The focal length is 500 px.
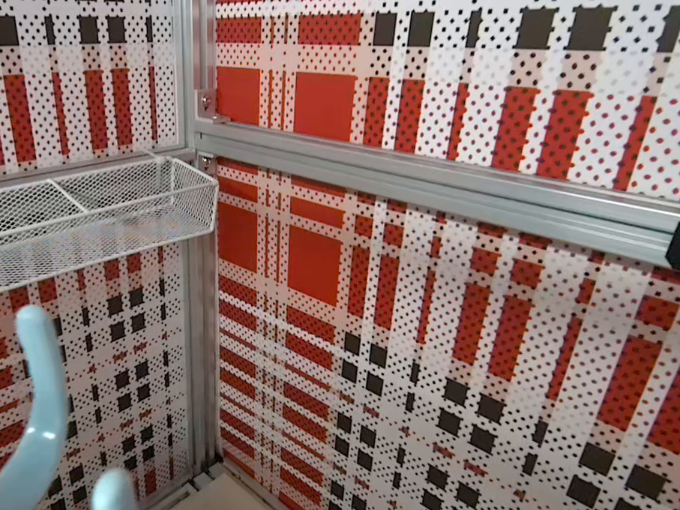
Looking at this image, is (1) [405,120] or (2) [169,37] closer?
(1) [405,120]

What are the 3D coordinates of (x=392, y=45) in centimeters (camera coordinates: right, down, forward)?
(3.4, -15.2, 43.8)

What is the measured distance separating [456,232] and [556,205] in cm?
9.0

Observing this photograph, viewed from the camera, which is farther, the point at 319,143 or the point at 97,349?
the point at 97,349

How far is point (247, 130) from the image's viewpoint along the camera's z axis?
1.686ft

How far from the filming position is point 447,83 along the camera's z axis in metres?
0.422

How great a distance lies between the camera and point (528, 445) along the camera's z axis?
1.541ft

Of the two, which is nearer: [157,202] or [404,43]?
[404,43]

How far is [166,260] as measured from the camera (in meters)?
0.609

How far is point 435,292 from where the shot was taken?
0.477 m

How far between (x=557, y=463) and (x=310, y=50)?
0.390 meters

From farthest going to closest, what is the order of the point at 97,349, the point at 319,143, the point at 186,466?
1. the point at 186,466
2. the point at 97,349
3. the point at 319,143

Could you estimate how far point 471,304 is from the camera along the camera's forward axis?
1.517ft

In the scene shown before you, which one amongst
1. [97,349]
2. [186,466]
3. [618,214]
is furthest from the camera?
[186,466]

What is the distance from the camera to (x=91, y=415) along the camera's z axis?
0.568 m

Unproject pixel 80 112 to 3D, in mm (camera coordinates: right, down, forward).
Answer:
(-255, -133, 465)

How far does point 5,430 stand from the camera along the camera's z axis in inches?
18.59

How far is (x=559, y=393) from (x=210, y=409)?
0.460 metres

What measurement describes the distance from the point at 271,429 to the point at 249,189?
0.305 m

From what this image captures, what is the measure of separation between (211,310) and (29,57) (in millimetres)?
357

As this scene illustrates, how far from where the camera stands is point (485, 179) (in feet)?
1.299

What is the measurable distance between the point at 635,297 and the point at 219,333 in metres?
0.455

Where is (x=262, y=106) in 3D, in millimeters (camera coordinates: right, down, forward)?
(-83, -141, 527)
